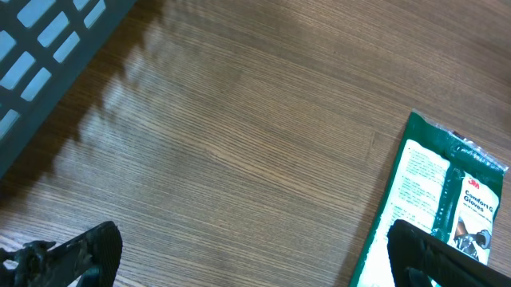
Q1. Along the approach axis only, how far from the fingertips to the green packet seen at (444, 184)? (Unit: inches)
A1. 6.2 in.

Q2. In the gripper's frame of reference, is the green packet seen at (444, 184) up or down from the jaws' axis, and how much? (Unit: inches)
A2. Down by 3.4 in.

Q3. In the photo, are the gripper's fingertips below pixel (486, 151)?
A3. Yes.

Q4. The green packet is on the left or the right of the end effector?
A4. Right.

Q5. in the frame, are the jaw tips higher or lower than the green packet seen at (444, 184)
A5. Lower.

